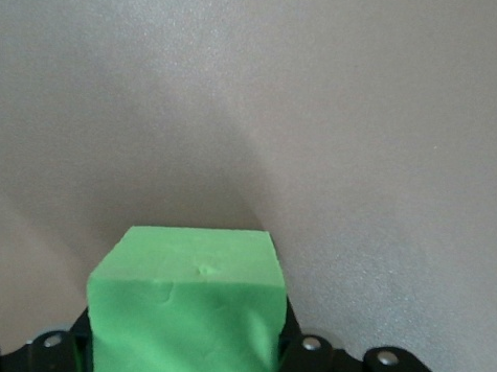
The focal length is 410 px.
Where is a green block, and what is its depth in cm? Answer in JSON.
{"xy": [186, 301], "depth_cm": 11.6}
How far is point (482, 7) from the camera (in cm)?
16.7
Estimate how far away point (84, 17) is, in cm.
17.2
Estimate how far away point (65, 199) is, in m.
0.180
